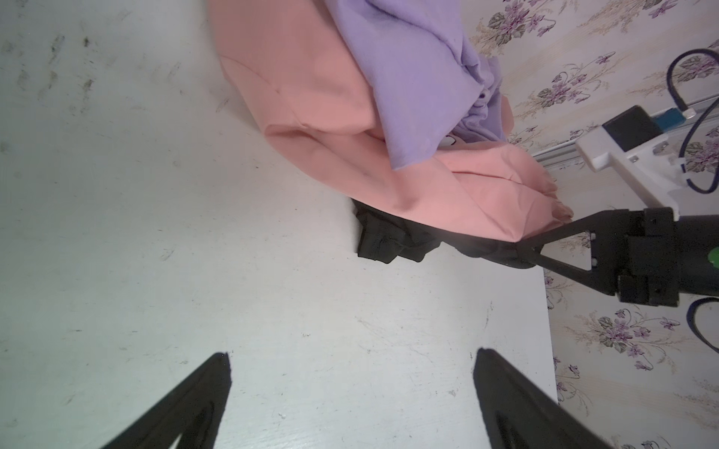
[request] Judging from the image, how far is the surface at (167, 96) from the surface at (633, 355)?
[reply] About 89.0 cm
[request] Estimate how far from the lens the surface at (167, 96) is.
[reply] About 18.8 cm
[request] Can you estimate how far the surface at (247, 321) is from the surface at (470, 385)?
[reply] About 33.2 cm
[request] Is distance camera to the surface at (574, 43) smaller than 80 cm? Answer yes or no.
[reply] Yes
